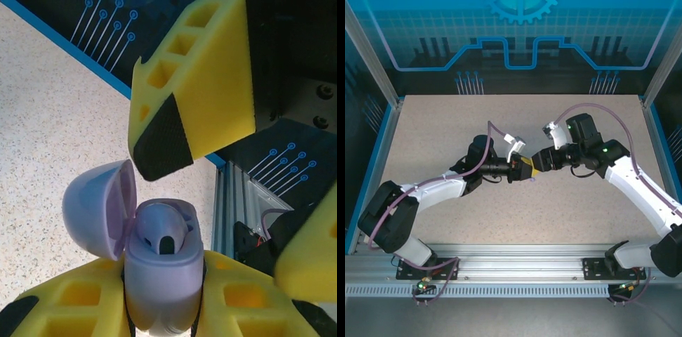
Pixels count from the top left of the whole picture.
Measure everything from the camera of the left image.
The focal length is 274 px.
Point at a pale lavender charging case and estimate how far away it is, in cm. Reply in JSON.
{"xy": [163, 281], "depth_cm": 6.1}
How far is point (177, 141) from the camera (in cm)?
9.1
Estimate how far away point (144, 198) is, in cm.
42.0
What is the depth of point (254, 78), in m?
0.104
